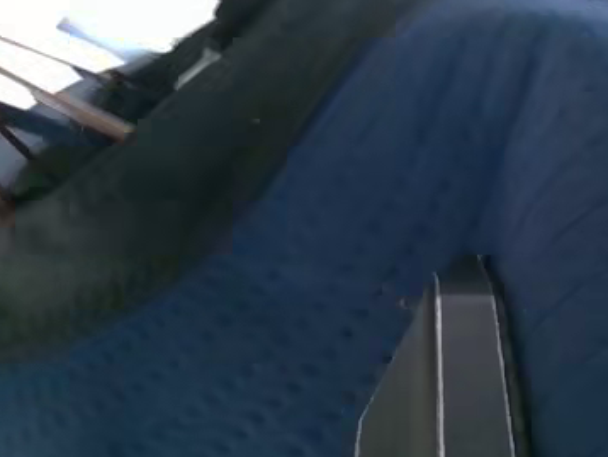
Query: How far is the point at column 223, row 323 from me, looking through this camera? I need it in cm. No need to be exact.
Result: 13 centimetres
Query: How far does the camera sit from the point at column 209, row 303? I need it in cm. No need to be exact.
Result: 13 centimetres
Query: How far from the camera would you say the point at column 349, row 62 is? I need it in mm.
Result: 135 millimetres
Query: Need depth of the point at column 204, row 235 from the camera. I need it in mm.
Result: 137 millimetres
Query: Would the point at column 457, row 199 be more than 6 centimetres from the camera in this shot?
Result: yep
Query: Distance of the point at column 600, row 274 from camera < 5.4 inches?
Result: yep
